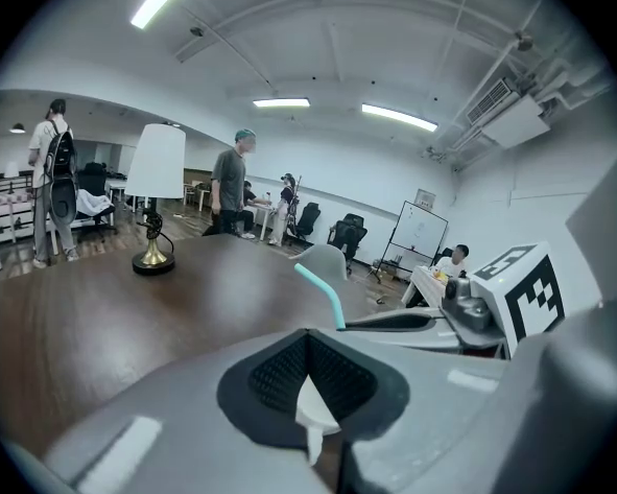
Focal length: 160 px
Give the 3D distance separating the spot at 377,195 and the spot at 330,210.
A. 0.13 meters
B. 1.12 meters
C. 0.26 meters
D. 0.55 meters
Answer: B.
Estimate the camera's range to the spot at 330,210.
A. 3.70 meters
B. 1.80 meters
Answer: A.
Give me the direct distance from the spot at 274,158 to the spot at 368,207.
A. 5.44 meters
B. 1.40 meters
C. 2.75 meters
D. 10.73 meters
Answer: C.
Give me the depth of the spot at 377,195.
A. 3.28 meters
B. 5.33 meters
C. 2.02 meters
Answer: A.
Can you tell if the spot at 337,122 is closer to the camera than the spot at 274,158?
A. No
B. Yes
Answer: B.
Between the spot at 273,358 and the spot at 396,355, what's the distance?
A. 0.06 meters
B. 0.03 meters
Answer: A.
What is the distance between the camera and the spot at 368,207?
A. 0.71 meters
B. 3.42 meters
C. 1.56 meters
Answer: B.
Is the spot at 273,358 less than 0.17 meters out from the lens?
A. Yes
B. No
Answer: A.
